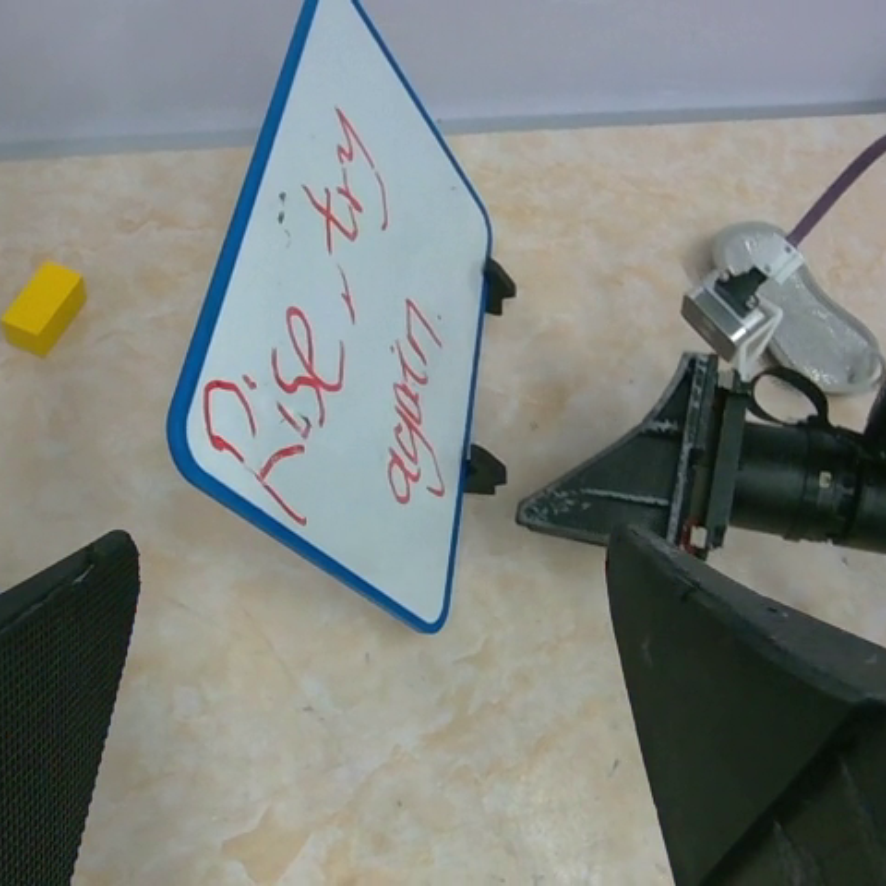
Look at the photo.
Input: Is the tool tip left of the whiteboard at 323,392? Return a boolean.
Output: false
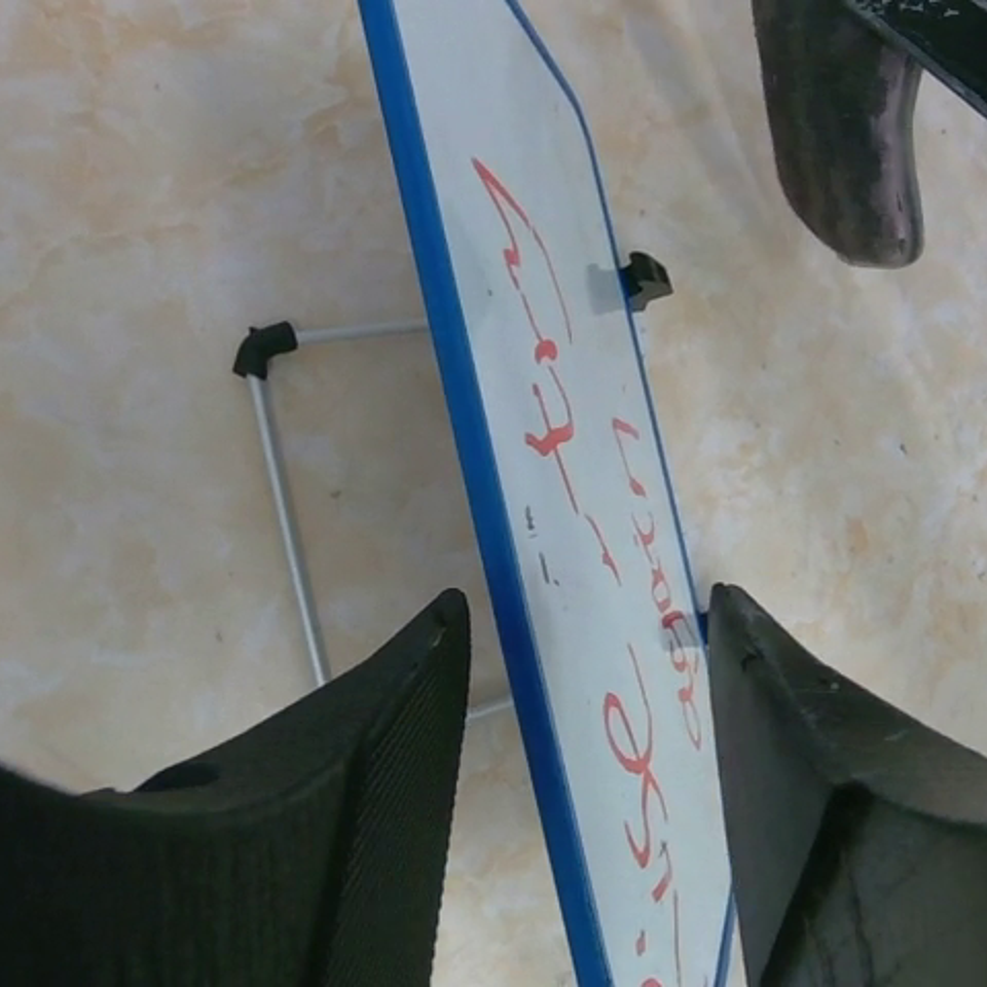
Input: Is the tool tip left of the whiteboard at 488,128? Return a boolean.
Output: false
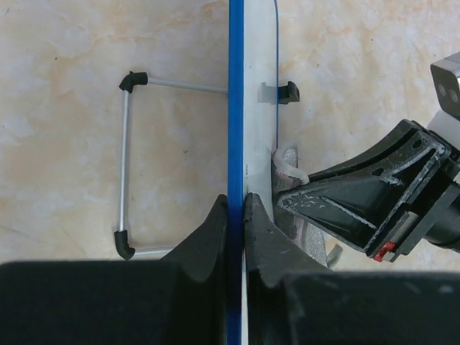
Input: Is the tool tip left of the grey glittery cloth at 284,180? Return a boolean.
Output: true
